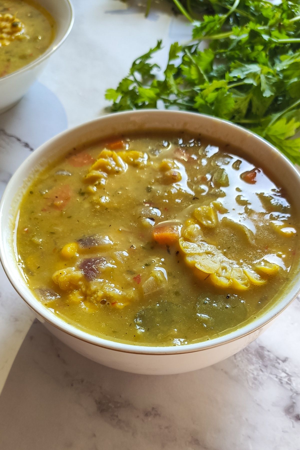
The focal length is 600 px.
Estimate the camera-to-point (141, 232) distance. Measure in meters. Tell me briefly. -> That's 0.345m.
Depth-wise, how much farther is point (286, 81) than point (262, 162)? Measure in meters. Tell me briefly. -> The gap is 0.066m.
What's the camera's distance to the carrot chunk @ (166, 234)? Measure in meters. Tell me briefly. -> Somewhere near 0.340m.
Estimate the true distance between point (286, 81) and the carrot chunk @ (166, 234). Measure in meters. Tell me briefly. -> Best guess: 0.173m.
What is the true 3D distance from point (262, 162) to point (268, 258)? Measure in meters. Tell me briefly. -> approx 0.071m
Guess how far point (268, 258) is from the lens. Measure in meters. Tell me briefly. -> Approximately 0.331m.
